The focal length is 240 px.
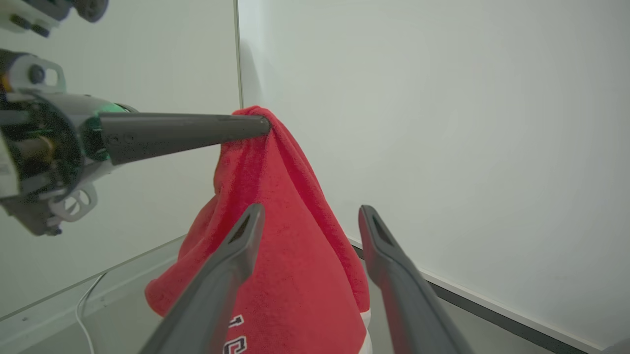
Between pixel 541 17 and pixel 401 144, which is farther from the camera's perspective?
pixel 401 144

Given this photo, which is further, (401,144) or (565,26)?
(401,144)

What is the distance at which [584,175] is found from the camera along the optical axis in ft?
1.488

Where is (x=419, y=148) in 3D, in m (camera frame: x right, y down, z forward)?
(0.283, -0.129, 0.654)

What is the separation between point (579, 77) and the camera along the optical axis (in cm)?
41.5

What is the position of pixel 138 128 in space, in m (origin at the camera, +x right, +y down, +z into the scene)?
(-0.082, -0.032, 0.111)

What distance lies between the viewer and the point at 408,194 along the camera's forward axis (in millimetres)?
715

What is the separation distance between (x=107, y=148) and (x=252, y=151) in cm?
6.8

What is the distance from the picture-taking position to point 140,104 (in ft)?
2.015

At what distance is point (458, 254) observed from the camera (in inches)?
26.58

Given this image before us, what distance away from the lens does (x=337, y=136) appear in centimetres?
81.2

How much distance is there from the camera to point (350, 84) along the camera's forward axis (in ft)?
2.374

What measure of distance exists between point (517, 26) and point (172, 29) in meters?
0.807

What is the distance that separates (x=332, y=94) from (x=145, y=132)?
2.420ft

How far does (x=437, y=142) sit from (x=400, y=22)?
310 mm

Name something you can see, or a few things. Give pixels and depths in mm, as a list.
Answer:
- plain white wall (467, 123): 561 mm
- dark skirting strip (491, 312): 651 mm
- bright red soft-fabric jersey (290, 206): 140 mm

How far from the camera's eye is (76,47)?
1.641 feet
